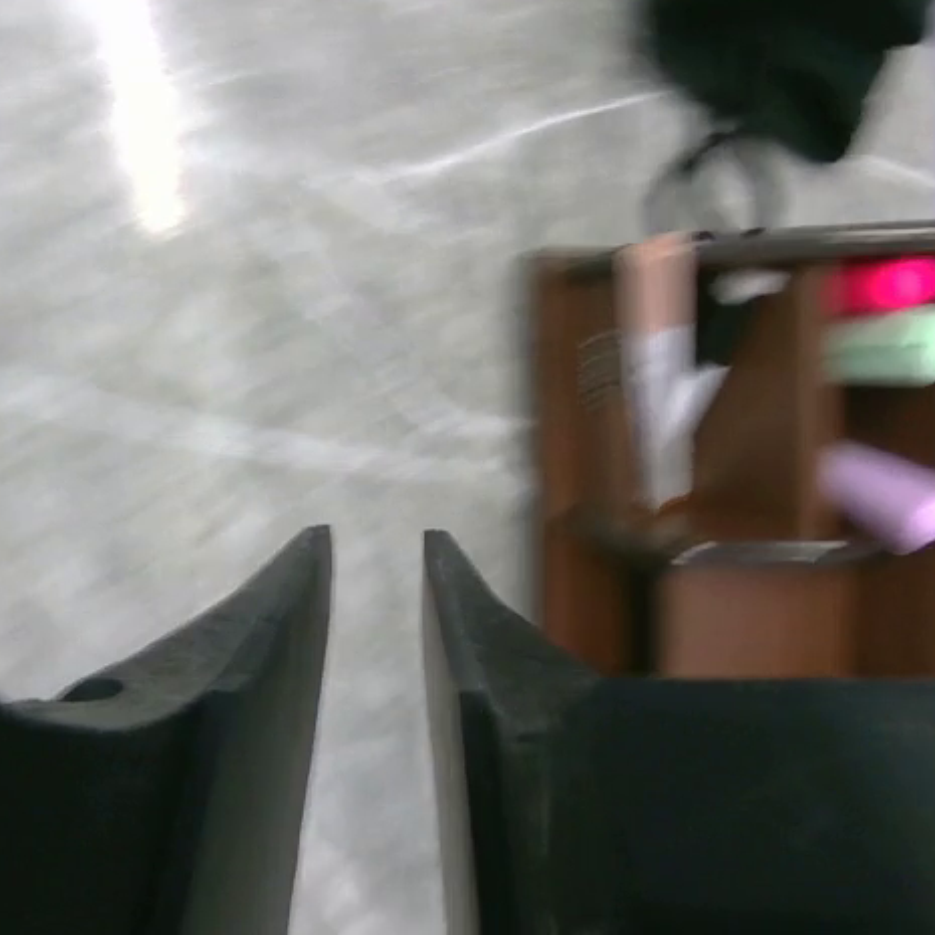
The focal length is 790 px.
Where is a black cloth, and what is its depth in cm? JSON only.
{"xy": [781, 51], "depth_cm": 34.3}
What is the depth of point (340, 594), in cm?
32.2
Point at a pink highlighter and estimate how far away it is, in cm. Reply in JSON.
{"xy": [901, 282], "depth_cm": 24.6}
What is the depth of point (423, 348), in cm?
32.5
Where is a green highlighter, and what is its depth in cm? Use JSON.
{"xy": [929, 342], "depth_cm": 23.7}
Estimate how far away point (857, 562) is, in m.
0.264
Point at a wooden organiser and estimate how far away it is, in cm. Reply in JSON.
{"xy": [744, 582], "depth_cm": 27.8}
